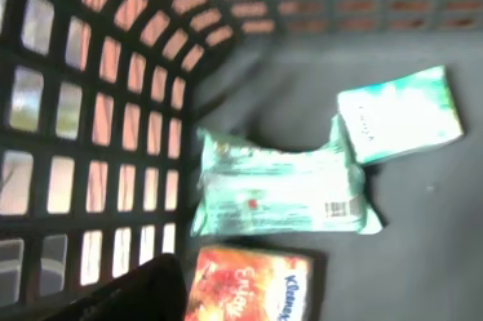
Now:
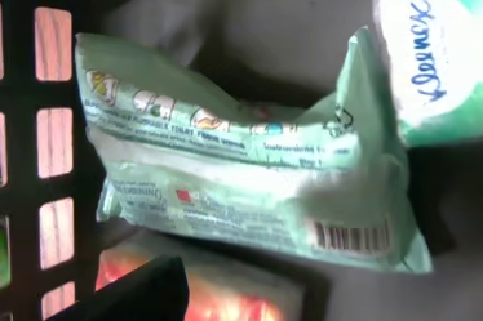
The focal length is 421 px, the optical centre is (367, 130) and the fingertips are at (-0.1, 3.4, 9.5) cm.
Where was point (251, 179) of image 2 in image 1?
[294, 183]
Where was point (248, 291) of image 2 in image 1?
[287, 255]
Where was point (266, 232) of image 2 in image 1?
[298, 216]
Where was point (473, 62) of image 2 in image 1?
[385, 123]
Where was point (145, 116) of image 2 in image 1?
[242, 159]
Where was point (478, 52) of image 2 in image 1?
[386, 119]
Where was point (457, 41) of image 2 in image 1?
[377, 116]
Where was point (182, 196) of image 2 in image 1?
[252, 204]
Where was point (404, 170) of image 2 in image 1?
[362, 174]
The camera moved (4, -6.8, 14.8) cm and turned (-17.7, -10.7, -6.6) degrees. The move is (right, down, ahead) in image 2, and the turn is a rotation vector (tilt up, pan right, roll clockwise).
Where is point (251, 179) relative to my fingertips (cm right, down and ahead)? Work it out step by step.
In image 1: (294, 183)
Lens distortion: small
Without the rotation = (294, 183) rotated by (17.7, 10.7, 6.6) degrees = (375, 48)
Parallax in y = 48 - 179 = -131 px
Pixels from centre = 48 - 130 = -82 px
Depth = (focal length * move down - pixels from centre * move ahead) / parallax = (421 * (-6.8) - (-82) * 14.8) / (-131) = (-2862.8 - (-1213.6)) / (-131) = -1649.2 / (-131) = 12.6 cm
Right of the camera = (x - centre x) * depth / focal length = (251 - 367) * 12.6 / 421 = -3.5 cm
Down from the camera = (y - centre y) * depth / focal length = (179 - 130) * 12.6 / 421 = 1.5 cm
Offset = (right, down, depth) - fingertips = (-3.5, 1.5, 12.6) - (-0.1, 3.4, 9.5) = (-3.4, -1.9, 3.1) cm
Between the fingers? no
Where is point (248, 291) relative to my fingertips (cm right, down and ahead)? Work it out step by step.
In image 1: (287, 255)
Lens distortion: small
Without the rotation = (287, 255) rotated by (17.7, 10.7, 6.6) degrees = (363, 115)
Parallax in y = 115 - 291 = -176 px
Pixels from centre = 115 - 130 = -15 px
Depth = (focal length * move down - pixels from centre * move ahead) / parallax = (421 * (-6.8) - (-15) * 14.8) / (-176) = (-2862.8 - (-222)) / (-176) = -2640.8 / (-176) = 15.0 cm
Right of the camera = (x - centre x) * depth / focal length = (248 - 367) * 15.0 / 421 = -4.2 cm
Down from the camera = (y - centre y) * depth / focal length = (291 - 130) * 15.0 / 421 = 5.7 cm
Offset = (right, down, depth) - fingertips = (-4.2, 5.7, 15.0) - (-0.1, 3.4, 9.5) = (-4.1, 2.3, 5.5) cm
Between the fingers? no
